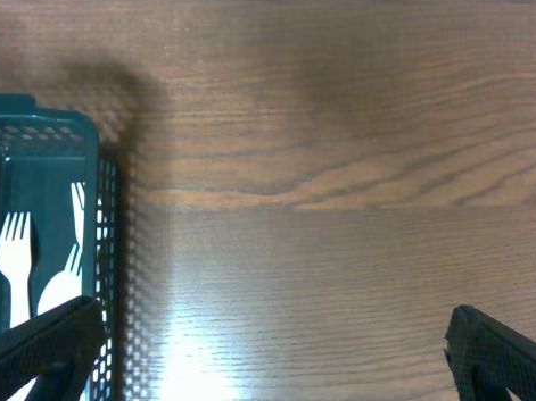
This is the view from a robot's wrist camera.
How far should you strafe to line up with the fork at pixel [14, 245]? Use a full sentence. -> The left-right offset of the fork at pixel [14, 245] with respect to the end effector is 21.1 cm to the left.
How far left/right must the TCP travel to sit in line with the black basket at pixel [3, 151]? Use a full sentence. -> The off-center distance of the black basket at pixel [3, 151] from the gripper centerline is 22.0 cm to the left.
Forward distance along the approach axis, fingertips to the black basket at pixel [3, 151]? Use a full sentence. -> Depth-wise, along the approach, the black basket at pixel [3, 151] lies in front of the fingers by 21.2 cm.
How far in front of the tool tip does the fork at pixel [14, 245] sit along the gripper's pointing direction, ignoring sideways offset? Use a full sentence. -> Only counting the approach direction, the fork at pixel [14, 245] is forward of the fingertip plane by 18.0 cm.
